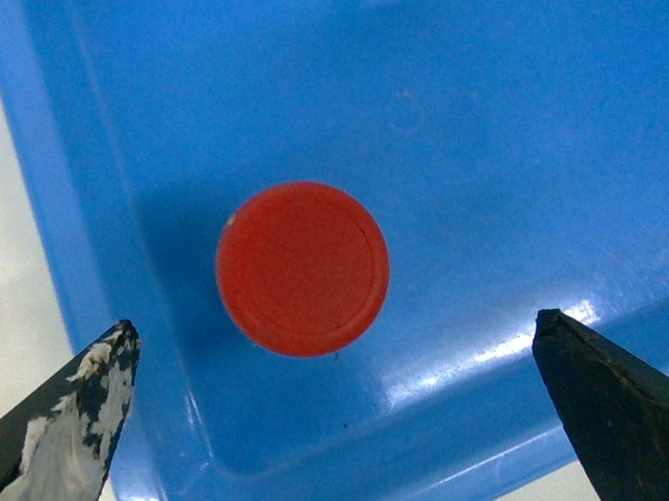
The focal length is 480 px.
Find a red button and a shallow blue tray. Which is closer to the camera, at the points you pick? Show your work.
Red button: pixel (301, 268), depth ~ 10.6 cm
Shallow blue tray: pixel (504, 143), depth ~ 20.1 cm
Compare the depths: 10.6 < 20.1
Answer: red button
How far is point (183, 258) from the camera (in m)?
0.17
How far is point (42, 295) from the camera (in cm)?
17.0
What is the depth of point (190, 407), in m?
0.17
